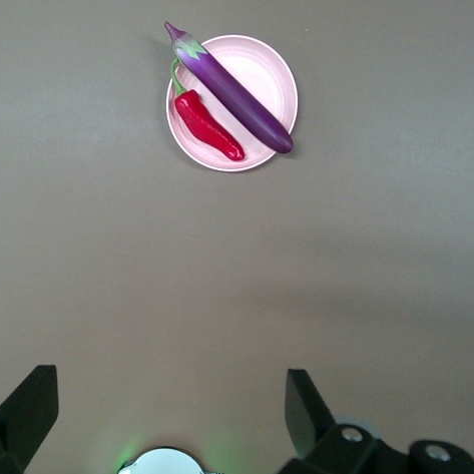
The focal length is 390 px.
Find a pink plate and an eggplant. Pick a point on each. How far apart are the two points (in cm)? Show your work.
Pink plate: at (257, 65), depth: about 59.3 cm
Eggplant: at (252, 114), depth: about 56.5 cm
Offset across the image: about 8.6 cm
Depth offset = 59.3 - 56.5 = 2.8 cm
Total distance = sqrt(offset across the image^2 + depth offset^2) = sqrt(8.6^2 + 2.8^2) = 9.0 cm
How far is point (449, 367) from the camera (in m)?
0.658
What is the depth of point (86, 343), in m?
0.688
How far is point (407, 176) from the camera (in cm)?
61.2
